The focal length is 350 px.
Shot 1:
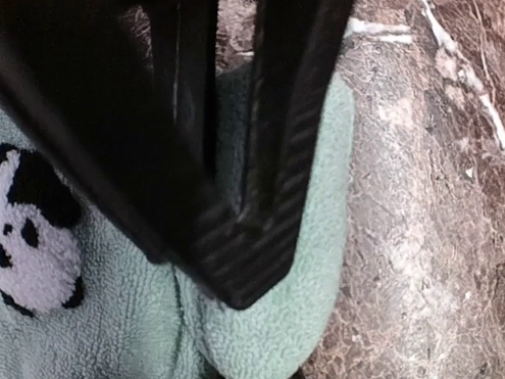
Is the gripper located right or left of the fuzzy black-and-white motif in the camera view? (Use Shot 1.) right
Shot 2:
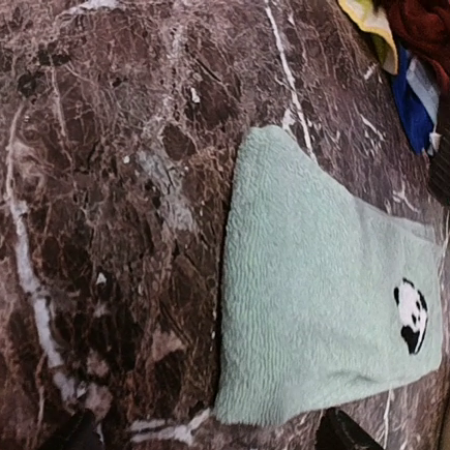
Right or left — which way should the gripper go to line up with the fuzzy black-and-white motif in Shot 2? right
